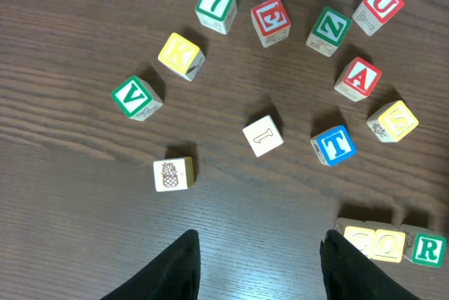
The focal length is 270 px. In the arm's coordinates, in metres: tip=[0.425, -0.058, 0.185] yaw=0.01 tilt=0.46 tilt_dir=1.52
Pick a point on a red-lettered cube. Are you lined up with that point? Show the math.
Red-lettered cube: at (357, 80)
Where the gripper would land: (251, 183)
Gap right in the image ≈ 0.100 m
Gap up in the image ≈ 0.102 m
Image right, in the arm's axes = (cos(yaw), sin(yaw)) = (cos(0.01), sin(0.01)) = (1.000, 0.010)
Image up, in the arm's axes = (-sin(yaw), cos(yaw)) = (-0.010, 1.000)
Move = gap right × image right + gap up × image up = 0.100 × (1.000, 0.010) + 0.102 × (-0.010, 1.000) = (0.099, 0.103) m
New position = tip + move = (0.425, -0.058) + (0.099, 0.103) = (0.524, 0.045) m
Distance to move = √(0.099² + 0.103²) = 0.143 m
Lined up (within 0.02 m)? 0.143 ≥ 0.02, so no
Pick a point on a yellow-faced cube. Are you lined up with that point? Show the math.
Yellow-faced cube: at (182, 57)
Where the gripper would land: (251, 183)
Gap right in the image ≈ -0.067 m
Gap up in the image ≈ 0.122 m
Image right, in the arm's axes = (cos(yaw), sin(yaw)) = (cos(0.01), sin(0.01)) = (1.000, 0.010)
Image up, in the arm's axes = (-sin(yaw), cos(yaw)) = (-0.010, 1.000)
Move = gap right × image right + gap up × image up = -0.067 × (1.000, 0.010) + 0.122 × (-0.010, 1.000) = (-0.068, 0.121) m
New position = tip + move = (0.425, -0.058) + (-0.068, 0.121) = (0.357, 0.063) m
Distance to move = √((-0.068)² + 0.121²) = 0.139 m
Lined up (within 0.02 m)? 0.139 ≥ 0.02, so no
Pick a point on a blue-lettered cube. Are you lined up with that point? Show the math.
Blue-lettered cube: at (333, 146)
Where the gripper would land: (251, 183)
Gap right in the image ≈ 0.077 m
Gap up in the image ≈ 0.039 m
Image right, in the arm's axes = (cos(yaw), sin(yaw)) = (cos(0.01), sin(0.01)) = (1.000, 0.010)
Image up, in the arm's axes = (-sin(yaw), cos(yaw)) = (-0.010, 1.000)
Move = gap right × image right + gap up × image up = 0.077 × (1.000, 0.010) + 0.039 × (-0.010, 1.000) = (0.077, 0.040) m
New position = tip + move = (0.425, -0.058) + (0.077, 0.040) = (0.502, -0.018) m
Distance to move = √(0.077² + 0.040²) = 0.087 m
Lined up (within 0.02 m)? 0.087 ≥ 0.02, so no
